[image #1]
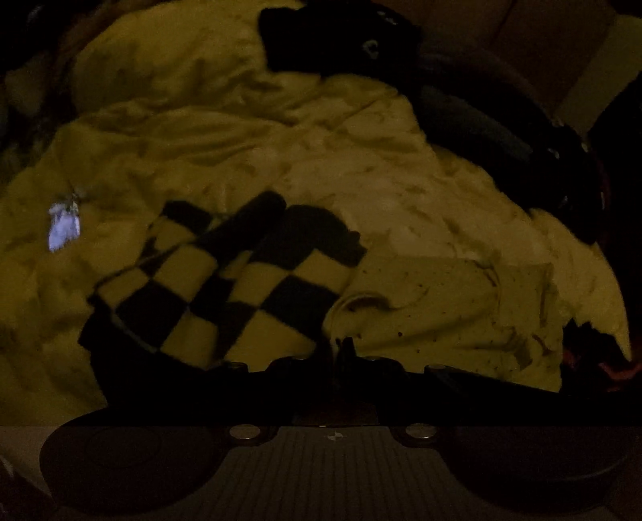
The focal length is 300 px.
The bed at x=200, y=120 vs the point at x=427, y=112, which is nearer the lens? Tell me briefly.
Should be the bed at x=200, y=120.
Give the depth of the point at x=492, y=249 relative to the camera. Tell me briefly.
0.422 metres.
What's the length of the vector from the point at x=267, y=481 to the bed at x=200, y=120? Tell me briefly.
Roughly 0.520 metres in a straight line.
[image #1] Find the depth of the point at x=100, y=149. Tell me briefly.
0.372 metres or so.
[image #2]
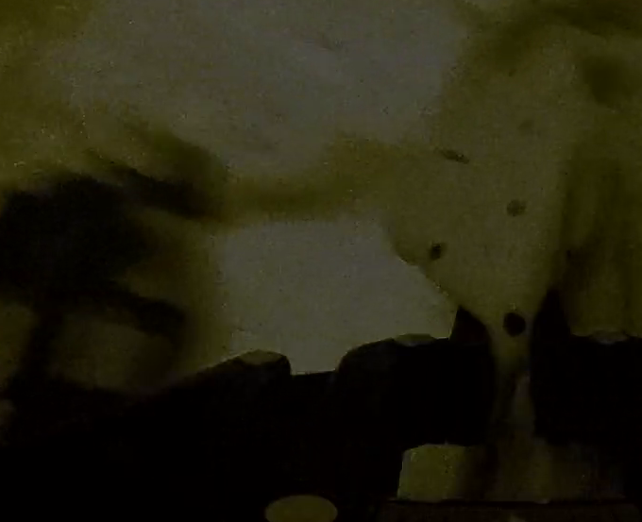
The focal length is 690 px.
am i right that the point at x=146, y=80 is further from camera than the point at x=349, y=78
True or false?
true
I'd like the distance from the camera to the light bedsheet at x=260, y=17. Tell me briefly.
It's roughly 0.388 metres from the lens.
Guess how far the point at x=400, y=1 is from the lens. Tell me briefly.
0.335 metres from the camera.
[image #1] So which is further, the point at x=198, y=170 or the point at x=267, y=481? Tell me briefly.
Probably the point at x=198, y=170.
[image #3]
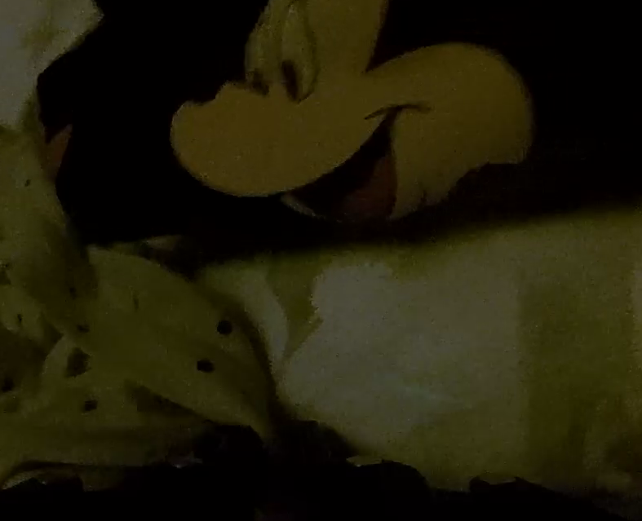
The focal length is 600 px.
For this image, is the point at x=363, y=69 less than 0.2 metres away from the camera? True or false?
true
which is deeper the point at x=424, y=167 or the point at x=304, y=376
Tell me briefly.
The point at x=304, y=376, by depth.
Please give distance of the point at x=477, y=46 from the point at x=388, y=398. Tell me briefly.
Estimated: 0.084 metres.
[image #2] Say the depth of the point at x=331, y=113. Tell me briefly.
Its depth is about 0.338 metres.
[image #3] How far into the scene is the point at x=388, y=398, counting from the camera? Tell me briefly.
Looks like 0.146 metres.
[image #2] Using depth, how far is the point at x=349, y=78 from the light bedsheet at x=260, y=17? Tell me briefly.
Close to 0.085 metres.
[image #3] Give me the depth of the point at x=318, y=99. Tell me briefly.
The depth is 0.139 metres.
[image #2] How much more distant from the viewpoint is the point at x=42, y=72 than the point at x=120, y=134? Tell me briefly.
Approximately 0.099 metres.
